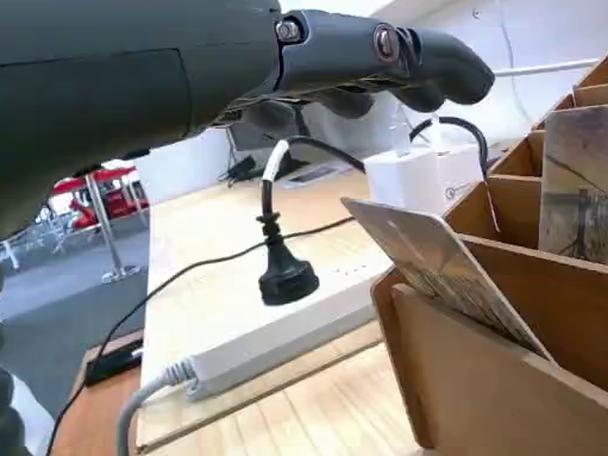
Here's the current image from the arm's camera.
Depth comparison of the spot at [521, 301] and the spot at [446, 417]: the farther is the spot at [446, 417].
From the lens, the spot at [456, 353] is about 128 mm away.
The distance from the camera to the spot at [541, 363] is 96 mm.
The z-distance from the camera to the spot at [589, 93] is 166 mm.
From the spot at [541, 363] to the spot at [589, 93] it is 114 mm.
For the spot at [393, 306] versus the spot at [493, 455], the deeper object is the spot at [393, 306].
